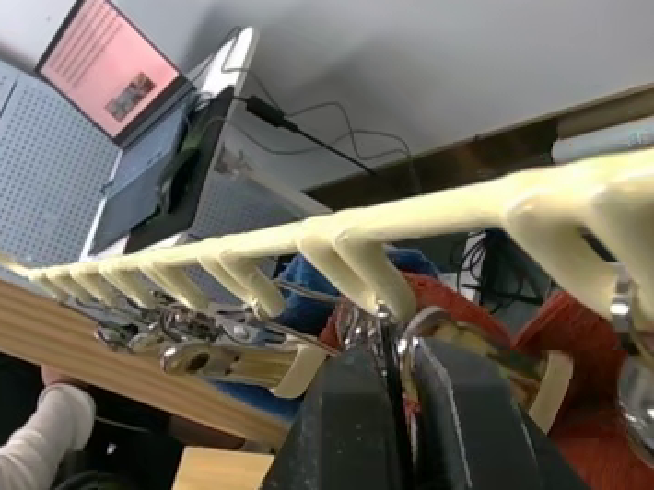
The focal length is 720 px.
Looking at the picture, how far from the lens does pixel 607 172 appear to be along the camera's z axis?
70 mm

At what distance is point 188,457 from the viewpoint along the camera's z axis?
0.686 metres

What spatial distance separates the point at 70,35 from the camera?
1338 millimetres

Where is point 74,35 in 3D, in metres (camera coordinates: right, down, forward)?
(-0.461, -0.381, 1.333)

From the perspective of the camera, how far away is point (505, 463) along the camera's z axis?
0.220 feet

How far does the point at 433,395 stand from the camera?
0.261ft

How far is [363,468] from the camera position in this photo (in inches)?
2.62

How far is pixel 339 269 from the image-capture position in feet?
0.341

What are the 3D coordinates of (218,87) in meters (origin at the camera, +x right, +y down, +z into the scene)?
(-0.177, -0.256, 1.189)

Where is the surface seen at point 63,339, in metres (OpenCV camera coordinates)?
(-0.194, 0.070, 0.527)

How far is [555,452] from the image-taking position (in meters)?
0.070

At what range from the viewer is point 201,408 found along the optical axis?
58.4 cm
